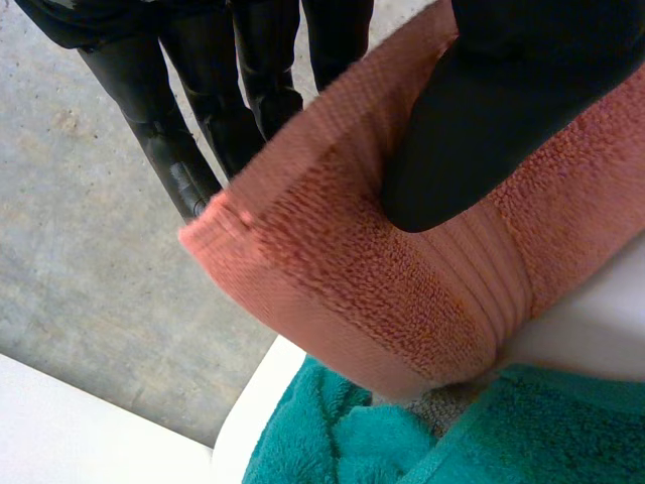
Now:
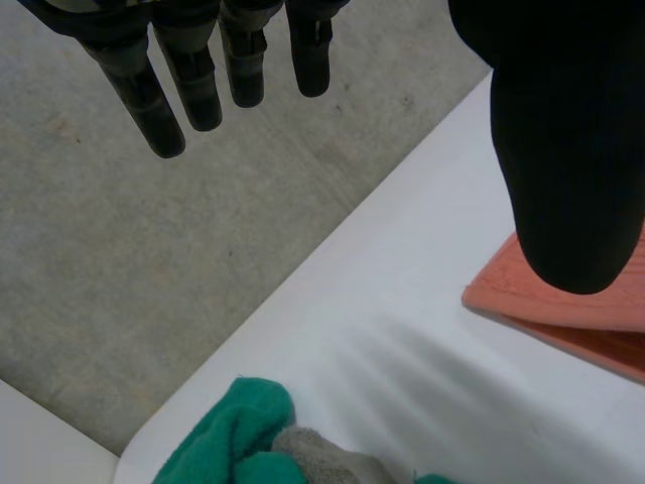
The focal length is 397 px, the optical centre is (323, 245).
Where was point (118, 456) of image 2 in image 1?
[211, 447]
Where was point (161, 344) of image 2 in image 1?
[227, 329]
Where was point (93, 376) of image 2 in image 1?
[168, 373]
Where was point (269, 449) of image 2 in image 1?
[368, 403]
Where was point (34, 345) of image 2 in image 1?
[106, 352]
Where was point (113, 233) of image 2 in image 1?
[153, 224]
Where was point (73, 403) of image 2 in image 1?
[156, 403]
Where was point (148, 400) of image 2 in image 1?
[228, 388]
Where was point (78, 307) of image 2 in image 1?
[137, 306]
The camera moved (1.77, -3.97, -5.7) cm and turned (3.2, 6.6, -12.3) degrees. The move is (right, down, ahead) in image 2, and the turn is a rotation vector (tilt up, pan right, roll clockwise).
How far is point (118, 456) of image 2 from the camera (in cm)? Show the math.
In image 1: (211, 447)
Lens distortion: small
With the camera's turn undone = (211, 447) rotated by (-3.2, -6.6, 12.3) degrees = (109, 450)
Disparity in x = 109 - 118 = -9 px, too small to triangulate
Estimated depth ≈ 62.6 cm
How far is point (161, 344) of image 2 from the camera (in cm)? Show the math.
In image 1: (227, 329)
Lens distortion: small
With the camera's turn undone = (227, 329) rotated by (-3.2, -6.6, 12.3) degrees = (157, 327)
Disparity in y = 327 - 344 = -17 px
Pixels from centre = 327 - 245 = 82 px
Depth = (focal length * move down - pixels from centre * move ahead) / disparity = (397 * (-3.97) - 82 * (-5.7)) / (-17) = (-1576.09 - (-467.4)) / (-17) = -1108.69 / (-17) = 65.2 cm
